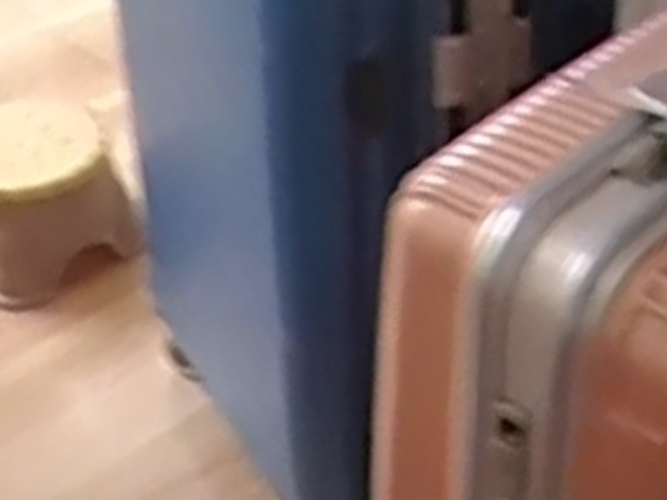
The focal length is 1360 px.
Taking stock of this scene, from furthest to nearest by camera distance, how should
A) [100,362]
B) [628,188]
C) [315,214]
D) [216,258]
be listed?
[100,362]
[216,258]
[315,214]
[628,188]

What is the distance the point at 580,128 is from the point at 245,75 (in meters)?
0.33

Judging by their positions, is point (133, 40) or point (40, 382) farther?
point (40, 382)

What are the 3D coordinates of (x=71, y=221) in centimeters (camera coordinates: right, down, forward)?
(-31.5, -3.5, 167.2)

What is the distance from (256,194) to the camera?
3.507 ft

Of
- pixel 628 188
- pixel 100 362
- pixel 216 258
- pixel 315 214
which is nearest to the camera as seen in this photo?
pixel 628 188

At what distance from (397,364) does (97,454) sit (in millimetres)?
903

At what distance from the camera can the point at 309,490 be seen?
1.20m

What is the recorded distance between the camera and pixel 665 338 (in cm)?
65.4

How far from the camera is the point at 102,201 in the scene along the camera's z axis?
65.63 inches

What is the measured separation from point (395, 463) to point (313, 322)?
0.21 meters

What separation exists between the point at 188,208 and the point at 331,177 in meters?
0.28

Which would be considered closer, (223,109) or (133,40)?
(223,109)

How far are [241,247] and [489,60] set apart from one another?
0.29m

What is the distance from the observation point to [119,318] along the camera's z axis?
5.517 feet

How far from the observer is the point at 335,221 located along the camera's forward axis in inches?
40.25

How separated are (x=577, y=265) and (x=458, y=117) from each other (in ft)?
1.04

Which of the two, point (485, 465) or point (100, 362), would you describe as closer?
point (485, 465)

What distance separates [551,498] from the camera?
0.75 meters

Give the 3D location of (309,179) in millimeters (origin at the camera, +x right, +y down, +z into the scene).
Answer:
(-18, -53, 1016)

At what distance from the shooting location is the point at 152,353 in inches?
65.86

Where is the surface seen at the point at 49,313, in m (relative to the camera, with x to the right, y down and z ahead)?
(-0.343, 0.076, 1.689)

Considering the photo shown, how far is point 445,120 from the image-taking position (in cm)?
98.9
